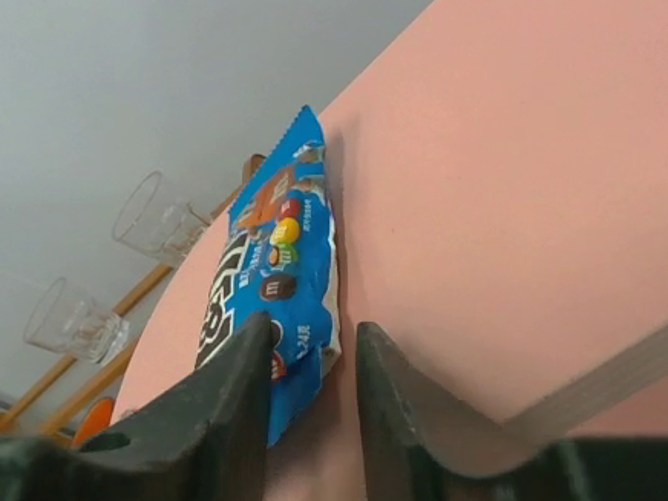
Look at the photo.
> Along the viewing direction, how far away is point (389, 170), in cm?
Point (389, 170) sits about 19.6 cm away.
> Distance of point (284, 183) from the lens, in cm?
It's about 20.6 cm away.
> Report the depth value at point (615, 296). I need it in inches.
The camera is 4.5 in from point (615, 296).
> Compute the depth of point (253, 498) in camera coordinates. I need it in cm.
Roughly 10.5 cm.
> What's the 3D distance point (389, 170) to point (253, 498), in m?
I'd say 0.119 m.
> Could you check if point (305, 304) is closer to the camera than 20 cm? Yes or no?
yes
